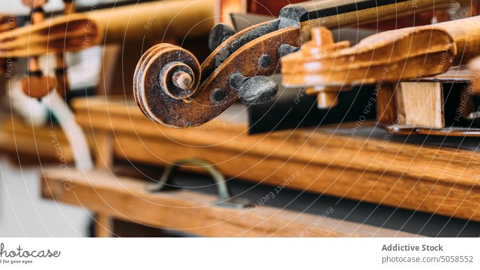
How far from the camera would you say the spot at pixel (420, 117) is? A rough figure will do. Answer: The camera is 60 centimetres from the spot at pixel (420, 117).
Please tell me the depth of the brass hardware as seen from the camera. A rough figure will do. Answer: Depth: 69 centimetres.
Which is closer to where the photo was taken from, the black tuning peg at (254, 88) or the spot at pixel (395, 185)? Answer: Should be the black tuning peg at (254, 88).
Pick the farther one: the spot at pixel (448, 36) or the spot at pixel (259, 185). Answer: The spot at pixel (259, 185) is farther.
What's the distance to the carved spiral scroll at (186, 86) from the camera position? A rough figure will do. Answer: Maybe 52 centimetres.
